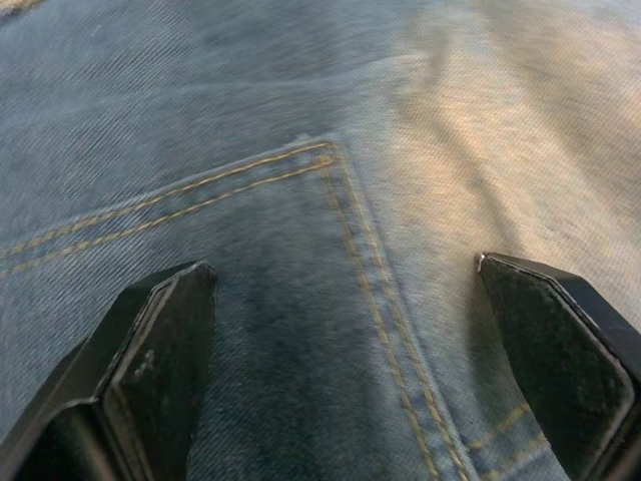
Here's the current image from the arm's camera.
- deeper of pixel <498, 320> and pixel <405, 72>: Pixel <405, 72>.
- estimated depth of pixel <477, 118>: 4.6 in.
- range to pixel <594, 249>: 4.2 in.
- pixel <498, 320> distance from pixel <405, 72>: 3.0 in.
